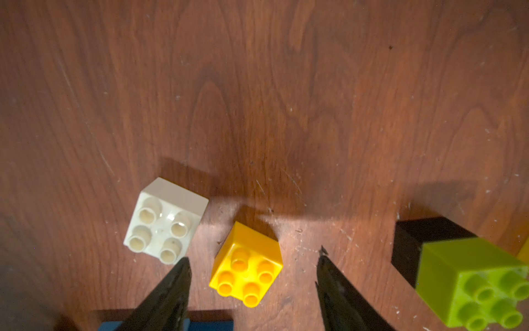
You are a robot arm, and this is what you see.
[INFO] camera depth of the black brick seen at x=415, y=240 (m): 0.11
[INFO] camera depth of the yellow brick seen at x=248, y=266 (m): 0.10
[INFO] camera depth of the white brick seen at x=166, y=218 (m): 0.09
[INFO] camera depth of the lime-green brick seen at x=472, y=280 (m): 0.08
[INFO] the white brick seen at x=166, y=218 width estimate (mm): 31
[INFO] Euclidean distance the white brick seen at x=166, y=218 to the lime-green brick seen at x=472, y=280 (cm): 15
